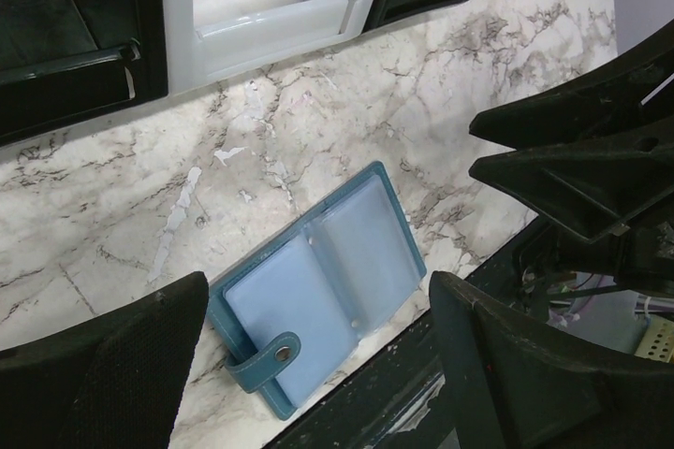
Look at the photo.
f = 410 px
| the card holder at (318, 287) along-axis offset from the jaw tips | 2.2 in. |
